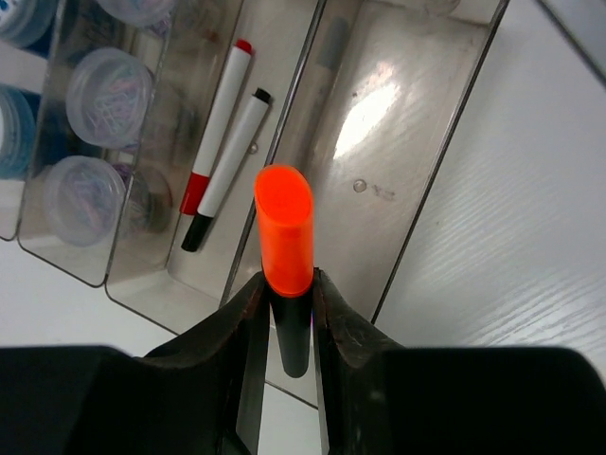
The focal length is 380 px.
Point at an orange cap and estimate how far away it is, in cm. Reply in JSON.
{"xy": [282, 191], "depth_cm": 10.2}
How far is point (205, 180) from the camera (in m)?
0.260
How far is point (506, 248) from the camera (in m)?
0.219
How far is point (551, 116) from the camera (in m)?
0.209
